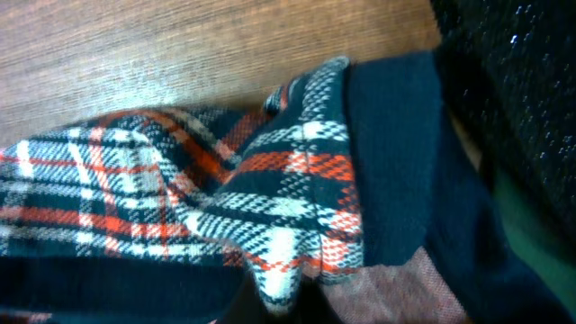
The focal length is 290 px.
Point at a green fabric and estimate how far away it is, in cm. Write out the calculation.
Pixel: (538, 247)
Edge pixels: (519, 256), (552, 233)
Size in pixels = √((552 − 519)² + (256 − 233)²) = 40 px
Real size ≈ 1.2 cm
Distance from the camera = focal length × real size ÷ size in pixels = 290 × 1.2 ÷ 40 = 8.7 cm
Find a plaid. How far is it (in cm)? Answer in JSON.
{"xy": [207, 185], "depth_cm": 9.9}
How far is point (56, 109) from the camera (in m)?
0.132
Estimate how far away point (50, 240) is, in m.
0.114
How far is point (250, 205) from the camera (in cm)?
7.2
